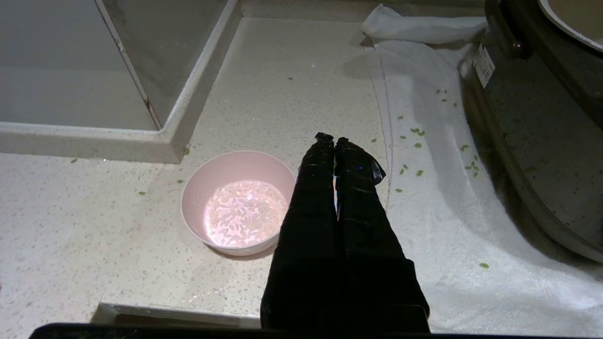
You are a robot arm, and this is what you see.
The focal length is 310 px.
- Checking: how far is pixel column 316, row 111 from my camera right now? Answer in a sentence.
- It's roughly 46.5 cm from the lens.
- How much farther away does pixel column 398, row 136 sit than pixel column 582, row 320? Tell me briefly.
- Roughly 14.4 cm.
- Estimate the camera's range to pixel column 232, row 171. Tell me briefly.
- 36.3 cm or so.
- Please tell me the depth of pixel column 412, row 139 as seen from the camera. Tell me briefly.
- Somewhere near 42.5 cm.
